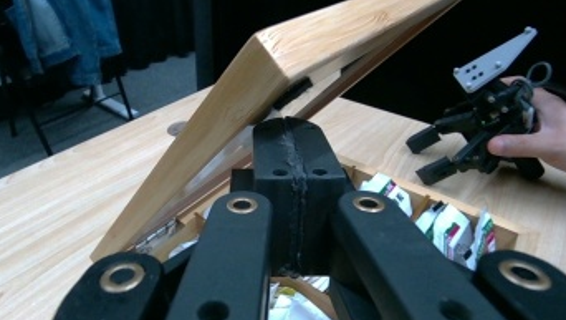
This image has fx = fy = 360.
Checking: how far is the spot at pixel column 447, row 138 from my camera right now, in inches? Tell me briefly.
The depth of the spot at pixel column 447, row 138 is 21.4 inches.
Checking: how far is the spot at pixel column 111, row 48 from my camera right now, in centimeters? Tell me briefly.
Measured from the camera, the spot at pixel column 111, row 48 is 143.9 centimeters away.
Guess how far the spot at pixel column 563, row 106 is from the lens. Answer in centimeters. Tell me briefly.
The spot at pixel column 563, row 106 is at a depth of 39.5 centimeters.
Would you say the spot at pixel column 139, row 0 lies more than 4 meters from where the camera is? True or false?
false
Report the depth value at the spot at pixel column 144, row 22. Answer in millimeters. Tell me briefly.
The spot at pixel column 144, row 22 lies at roughly 2425 millimeters from the camera.
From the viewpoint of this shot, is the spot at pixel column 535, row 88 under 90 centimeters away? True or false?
true
